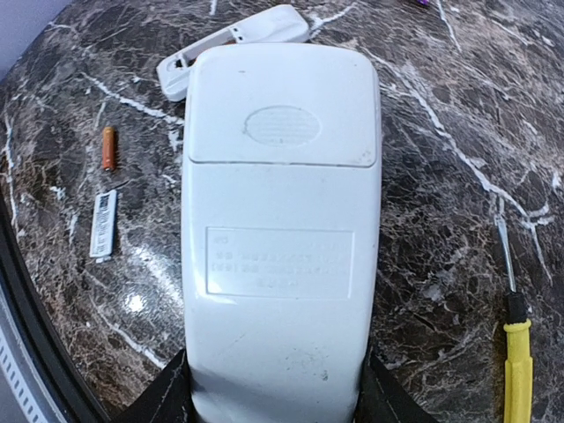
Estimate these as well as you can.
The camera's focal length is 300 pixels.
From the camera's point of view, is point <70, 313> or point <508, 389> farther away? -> Point <70, 313>
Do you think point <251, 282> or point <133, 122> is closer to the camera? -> Point <251, 282>
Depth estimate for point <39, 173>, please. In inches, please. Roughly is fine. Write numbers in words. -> Ten inches
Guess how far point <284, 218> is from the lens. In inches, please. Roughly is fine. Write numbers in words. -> Three inches
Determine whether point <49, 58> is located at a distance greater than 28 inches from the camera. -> No
